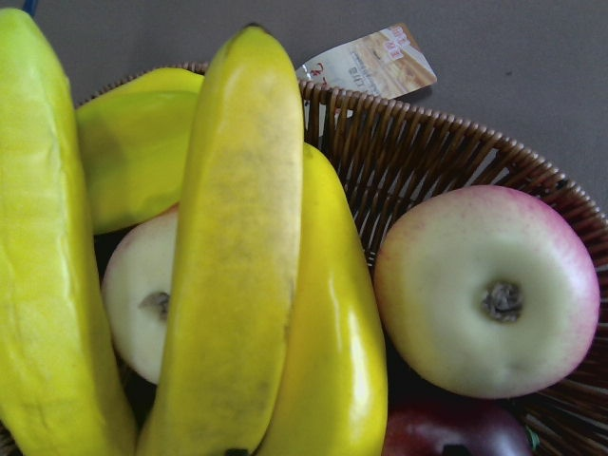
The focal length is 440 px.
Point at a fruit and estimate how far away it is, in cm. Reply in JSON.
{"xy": [486, 277], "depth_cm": 14.8}
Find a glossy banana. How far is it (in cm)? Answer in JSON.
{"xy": [237, 251], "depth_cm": 12.1}
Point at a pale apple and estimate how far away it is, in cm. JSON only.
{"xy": [136, 284], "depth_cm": 16.5}
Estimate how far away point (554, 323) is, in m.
0.143
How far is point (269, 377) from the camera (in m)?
0.125
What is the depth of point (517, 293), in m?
0.146
